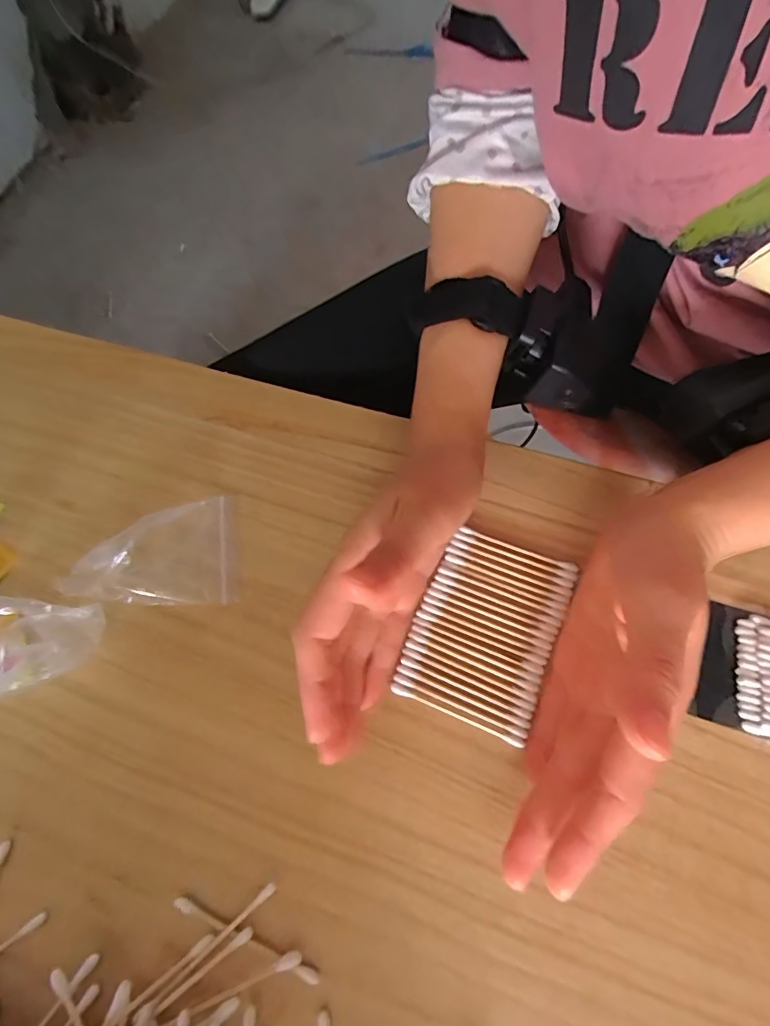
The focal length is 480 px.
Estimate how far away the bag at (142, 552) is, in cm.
27.0
